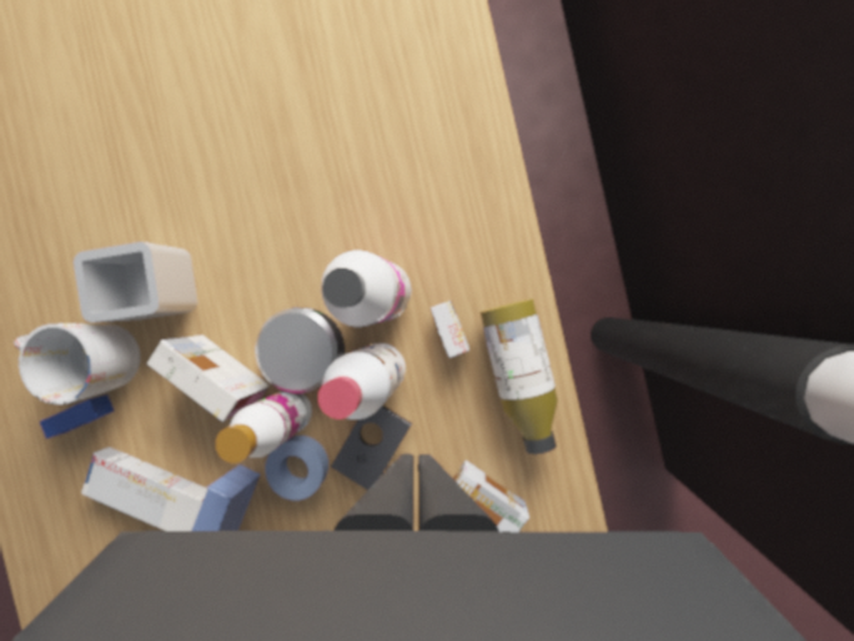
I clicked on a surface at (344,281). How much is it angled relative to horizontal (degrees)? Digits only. 0
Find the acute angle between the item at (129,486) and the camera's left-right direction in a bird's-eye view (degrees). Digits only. 20
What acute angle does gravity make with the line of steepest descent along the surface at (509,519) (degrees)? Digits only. 89
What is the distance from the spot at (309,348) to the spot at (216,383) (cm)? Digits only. 9.1
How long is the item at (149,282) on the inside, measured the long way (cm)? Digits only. 6.6
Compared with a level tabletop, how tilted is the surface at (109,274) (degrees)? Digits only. 90
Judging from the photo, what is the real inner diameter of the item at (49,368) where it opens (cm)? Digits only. 7.4
